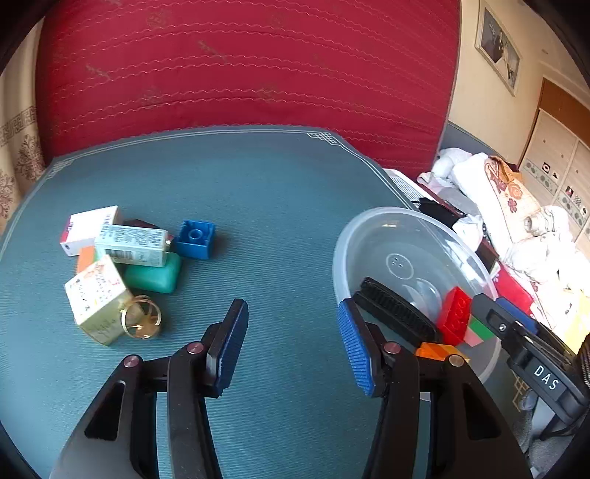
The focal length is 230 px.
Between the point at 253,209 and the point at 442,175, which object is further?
the point at 442,175

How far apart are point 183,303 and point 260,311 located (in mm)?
66

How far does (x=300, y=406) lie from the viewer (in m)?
0.132

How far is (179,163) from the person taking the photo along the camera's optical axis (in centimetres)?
32.2

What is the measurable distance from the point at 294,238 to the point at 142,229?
0.156 meters

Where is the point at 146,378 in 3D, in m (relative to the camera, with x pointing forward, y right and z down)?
(0.060, -0.053, 0.049)

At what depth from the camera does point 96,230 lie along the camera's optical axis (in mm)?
170

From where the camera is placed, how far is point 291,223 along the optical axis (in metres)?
0.265

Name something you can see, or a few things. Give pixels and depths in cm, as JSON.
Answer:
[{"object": "blue brick", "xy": [195, 240], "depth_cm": 19.6}, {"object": "desk", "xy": [258, 206], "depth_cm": 27.5}]

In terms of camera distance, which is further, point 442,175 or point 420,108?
point 442,175

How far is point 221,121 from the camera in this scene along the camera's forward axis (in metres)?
0.516

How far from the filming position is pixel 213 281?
0.192m

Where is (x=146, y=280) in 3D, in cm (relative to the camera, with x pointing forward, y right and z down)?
(16.3, -12.3, 2.9)

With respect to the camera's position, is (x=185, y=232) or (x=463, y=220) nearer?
(x=185, y=232)

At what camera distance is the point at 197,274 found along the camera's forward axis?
0.636ft

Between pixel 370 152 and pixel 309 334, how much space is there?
0.788 meters

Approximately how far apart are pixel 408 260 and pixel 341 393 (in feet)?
0.567

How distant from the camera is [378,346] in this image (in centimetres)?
7.7
